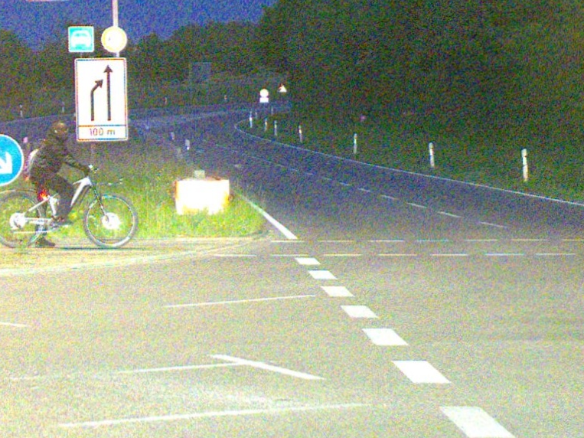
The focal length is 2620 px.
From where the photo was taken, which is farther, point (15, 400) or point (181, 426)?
point (15, 400)

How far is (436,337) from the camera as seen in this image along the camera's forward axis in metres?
20.3

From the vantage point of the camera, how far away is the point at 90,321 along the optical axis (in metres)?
21.8

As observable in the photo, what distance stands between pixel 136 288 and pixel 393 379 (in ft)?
31.4

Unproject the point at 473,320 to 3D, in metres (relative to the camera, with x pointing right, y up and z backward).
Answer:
(1.52, -0.84, -22.12)

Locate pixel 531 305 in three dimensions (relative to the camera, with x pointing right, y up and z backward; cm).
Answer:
(218, -78, -2404)

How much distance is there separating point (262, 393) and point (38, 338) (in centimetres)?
449

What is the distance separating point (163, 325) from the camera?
70.9 feet

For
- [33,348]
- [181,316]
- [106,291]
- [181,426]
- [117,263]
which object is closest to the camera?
[181,426]

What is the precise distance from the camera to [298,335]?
805 inches

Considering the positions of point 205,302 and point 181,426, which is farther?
point 205,302

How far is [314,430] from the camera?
45.6ft

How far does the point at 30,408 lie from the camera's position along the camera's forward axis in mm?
14906

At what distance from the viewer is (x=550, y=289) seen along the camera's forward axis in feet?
86.8

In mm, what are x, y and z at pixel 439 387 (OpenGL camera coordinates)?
(912, -1038, -16335)

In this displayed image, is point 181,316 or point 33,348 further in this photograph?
point 181,316

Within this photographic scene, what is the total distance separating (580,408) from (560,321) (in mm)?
6703

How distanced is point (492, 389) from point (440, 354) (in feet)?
8.22

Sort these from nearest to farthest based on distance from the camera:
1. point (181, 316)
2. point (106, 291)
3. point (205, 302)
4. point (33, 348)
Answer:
point (33, 348) → point (181, 316) → point (205, 302) → point (106, 291)

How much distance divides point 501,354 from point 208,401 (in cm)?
395

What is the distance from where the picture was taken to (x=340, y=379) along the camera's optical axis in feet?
55.4

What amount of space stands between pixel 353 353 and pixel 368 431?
4768 mm

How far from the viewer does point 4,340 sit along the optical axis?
19910mm
